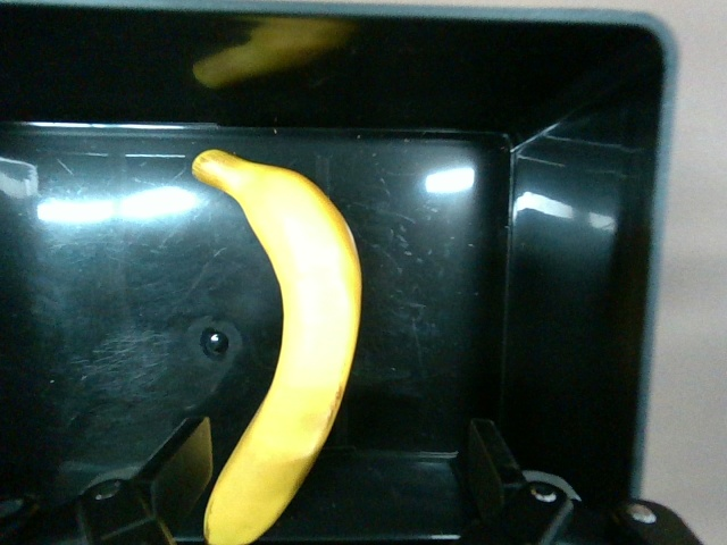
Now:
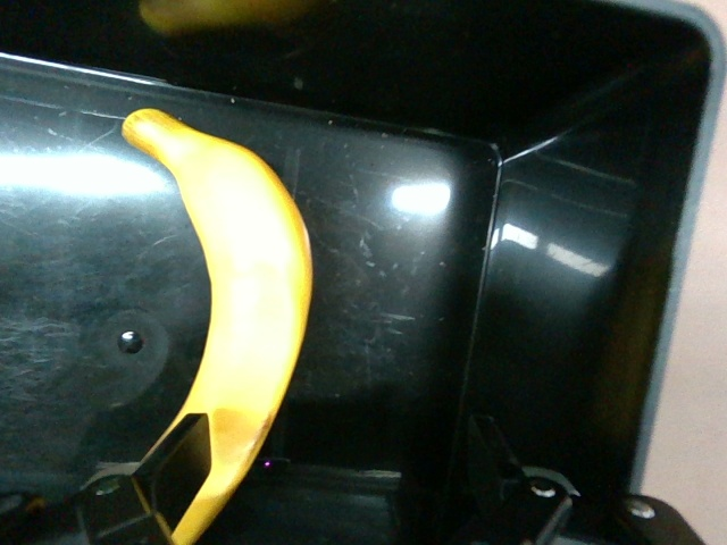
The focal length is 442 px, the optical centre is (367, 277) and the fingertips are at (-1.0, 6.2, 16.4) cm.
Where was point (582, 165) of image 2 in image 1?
[579, 143]
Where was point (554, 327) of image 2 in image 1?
[574, 280]
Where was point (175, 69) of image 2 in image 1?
[226, 114]
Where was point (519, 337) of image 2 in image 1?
[546, 294]
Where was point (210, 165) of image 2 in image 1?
[269, 191]
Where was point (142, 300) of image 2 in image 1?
[223, 307]
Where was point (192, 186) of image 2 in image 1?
[254, 209]
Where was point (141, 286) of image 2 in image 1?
[221, 296]
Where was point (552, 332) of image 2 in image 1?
[573, 285]
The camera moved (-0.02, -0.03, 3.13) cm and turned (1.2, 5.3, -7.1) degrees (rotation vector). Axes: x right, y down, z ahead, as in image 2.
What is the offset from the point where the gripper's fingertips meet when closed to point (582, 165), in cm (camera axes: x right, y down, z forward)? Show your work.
In image 1: (579, 143)
Lens distortion: small
Without the rotation = (579, 143) rotated by (-1.2, -5.3, 7.1) degrees = (543, 182)
Parallax in x = 543 − 582 = -39 px
Pixels from centre = 543 − 367 = 176 px
Depth = (focal length × move right − pixels from centre × move ahead) ÷ parallax = (442 × (-0.02) − 176 × 3.13) ÷ (-39) = (-8.84 − 550.88) ÷ (-39) = -559.72 ÷ (-39) = 14.4 cm
Right of the camera = (x − centre x) × depth ÷ focal length = (582 − 367) × 14.4 ÷ 442 = 7.0 cm
Down from the camera = (y − centre y) × depth ÷ focal length = (165 − 277) × 14.4 ÷ 442 = -3.6 cm
From the fingertips = (right, down, depth) − fingertips = (7.0, -3.6, 14.4) − (-1.0, 6.2, 16.4) = (8.0, -9.8, -2.0) cm
If I closed now, would that point be between the fingertips? no
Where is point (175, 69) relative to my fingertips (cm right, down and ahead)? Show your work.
In image 1: (226, 114)
Lens distortion: small
Without the rotation = (226, 114) rotated by (-1.2, -5.3, 7.1) degrees = (202, 100)
Parallax in y = 100 − 69 = 31 px
Pixels from centre = 100 − 277 = -177 px
Depth = (focal length × move down − pixels from centre × move ahead) ÷ parallax = (442 × (-0.03) − (-177) × 3.13) ÷ 31 = (-13.26 − (-554.01)) ÷ 31 = 540.75 ÷ 31 = 17.4 cm
Right of the camera = (x − centre x) × depth ÷ focal length = (175 − 367) × 17.4 ÷ 442 = -7.6 cm
Down from the camera = (y − centre y) × depth ÷ focal length = (69 − 277) × 17.4 ÷ 442 = -8.2 cm
From the fingertips = (right, down, depth) − fingertips = (-7.6, -8.2, 17.4) − (-1.0, 6.2, 16.4) = (-6.6, -14.4, 1.0) cm
If I closed now, would that point be between the fingertips? no
